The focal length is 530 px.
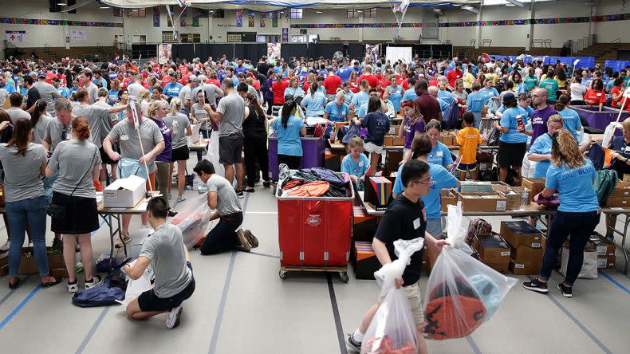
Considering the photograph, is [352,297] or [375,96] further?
[375,96]

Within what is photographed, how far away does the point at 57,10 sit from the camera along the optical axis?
3144 centimetres

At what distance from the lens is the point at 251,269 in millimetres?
5658

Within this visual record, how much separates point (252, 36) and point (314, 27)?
15.3 ft

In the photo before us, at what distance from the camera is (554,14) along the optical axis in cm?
3040

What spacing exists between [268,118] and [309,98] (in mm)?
875

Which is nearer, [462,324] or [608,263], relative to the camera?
[462,324]

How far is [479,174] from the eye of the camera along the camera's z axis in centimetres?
897

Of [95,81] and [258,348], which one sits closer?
[258,348]

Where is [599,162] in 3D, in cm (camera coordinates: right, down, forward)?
(325, -17, 612)

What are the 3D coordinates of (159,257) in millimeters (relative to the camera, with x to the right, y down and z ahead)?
(-1229, 634, 4144)

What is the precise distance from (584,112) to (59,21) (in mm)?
30608

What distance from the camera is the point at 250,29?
1472 inches

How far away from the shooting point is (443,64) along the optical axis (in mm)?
21948

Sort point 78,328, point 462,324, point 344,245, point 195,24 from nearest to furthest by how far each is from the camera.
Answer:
1. point 462,324
2. point 78,328
3. point 344,245
4. point 195,24

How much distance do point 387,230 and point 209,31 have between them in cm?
3611

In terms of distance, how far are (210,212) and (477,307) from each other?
11.5 ft

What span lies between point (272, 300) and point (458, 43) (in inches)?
1394

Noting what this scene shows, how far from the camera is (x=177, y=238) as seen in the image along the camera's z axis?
4141 millimetres

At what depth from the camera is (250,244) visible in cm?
623

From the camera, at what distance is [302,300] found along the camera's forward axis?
16.4 ft

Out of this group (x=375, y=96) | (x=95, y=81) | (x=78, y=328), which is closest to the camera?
(x=78, y=328)

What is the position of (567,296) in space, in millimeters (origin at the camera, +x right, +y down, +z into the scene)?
(2402, 1142, 5115)
